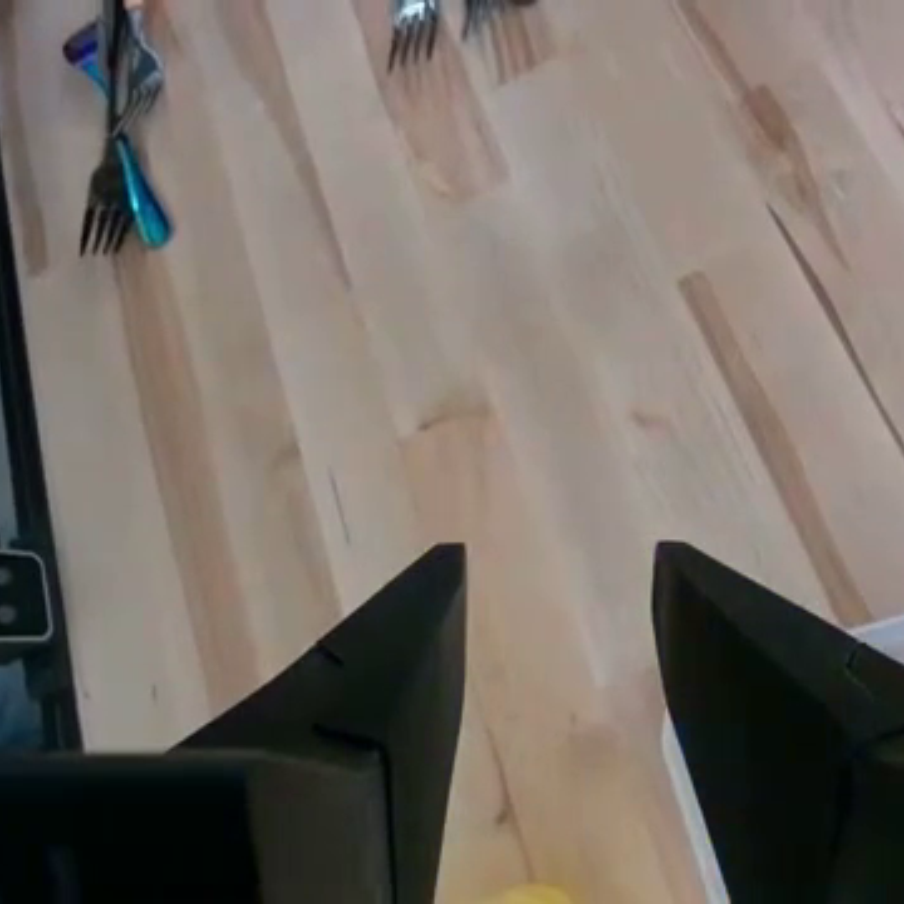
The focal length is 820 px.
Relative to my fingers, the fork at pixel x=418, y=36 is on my left.
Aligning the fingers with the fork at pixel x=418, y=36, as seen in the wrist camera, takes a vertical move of 4.0 inches up.
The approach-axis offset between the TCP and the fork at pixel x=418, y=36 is 13.7 inches.
